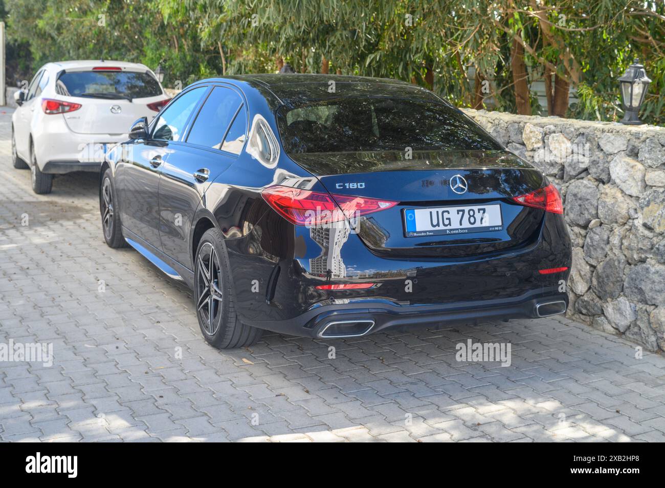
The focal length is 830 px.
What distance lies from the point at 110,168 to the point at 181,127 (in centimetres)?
180

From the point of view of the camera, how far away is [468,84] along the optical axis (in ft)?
34.7

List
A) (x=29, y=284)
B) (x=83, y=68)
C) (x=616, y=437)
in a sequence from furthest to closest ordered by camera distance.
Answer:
(x=83, y=68), (x=29, y=284), (x=616, y=437)

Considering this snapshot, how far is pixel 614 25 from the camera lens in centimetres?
819

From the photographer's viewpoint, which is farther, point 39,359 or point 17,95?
point 17,95

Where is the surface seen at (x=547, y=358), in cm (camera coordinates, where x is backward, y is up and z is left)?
(-539, -74, -139)

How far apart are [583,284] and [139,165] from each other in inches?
142

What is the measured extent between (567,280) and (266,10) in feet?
14.2

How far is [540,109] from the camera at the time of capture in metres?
11.2

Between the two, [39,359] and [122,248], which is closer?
[39,359]

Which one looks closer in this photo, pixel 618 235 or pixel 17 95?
pixel 618 235

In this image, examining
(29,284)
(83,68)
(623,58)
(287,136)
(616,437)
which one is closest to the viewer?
(616,437)

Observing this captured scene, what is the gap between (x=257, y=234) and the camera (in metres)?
4.73

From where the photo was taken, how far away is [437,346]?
5.61 meters

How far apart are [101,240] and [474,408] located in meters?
5.27

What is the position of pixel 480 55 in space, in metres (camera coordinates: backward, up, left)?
(-8.32, 1.88, -1.48)

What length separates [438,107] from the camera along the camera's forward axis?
564 cm

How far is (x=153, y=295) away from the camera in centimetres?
671

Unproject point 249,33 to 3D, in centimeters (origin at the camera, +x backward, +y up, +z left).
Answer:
(-1043, 264, 104)

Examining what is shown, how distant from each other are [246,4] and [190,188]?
3.50 m

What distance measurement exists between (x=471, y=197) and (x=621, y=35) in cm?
474

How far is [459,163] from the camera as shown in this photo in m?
4.72

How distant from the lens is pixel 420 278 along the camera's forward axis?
4.50 metres
